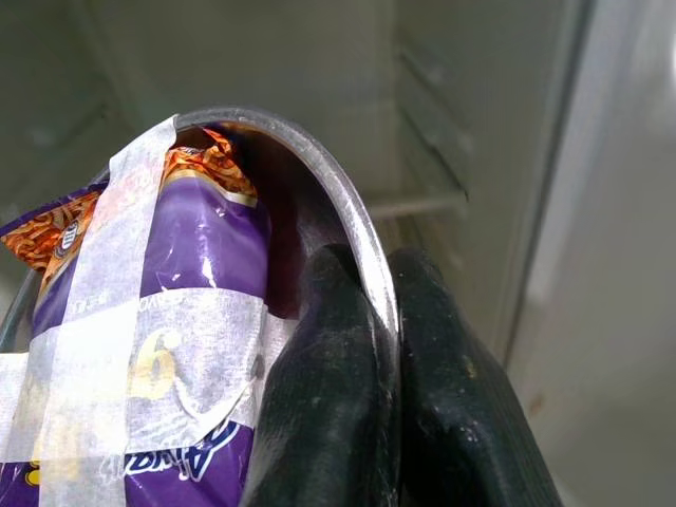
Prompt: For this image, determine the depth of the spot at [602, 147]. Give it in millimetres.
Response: 210 millimetres.

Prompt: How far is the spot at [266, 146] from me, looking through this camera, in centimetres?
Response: 12.5 centimetres.

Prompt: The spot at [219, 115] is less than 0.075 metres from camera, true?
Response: No.

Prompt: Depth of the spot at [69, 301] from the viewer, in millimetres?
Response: 117 millimetres.

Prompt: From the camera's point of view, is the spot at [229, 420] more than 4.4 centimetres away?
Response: Yes.

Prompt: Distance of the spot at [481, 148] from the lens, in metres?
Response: 0.329 metres.

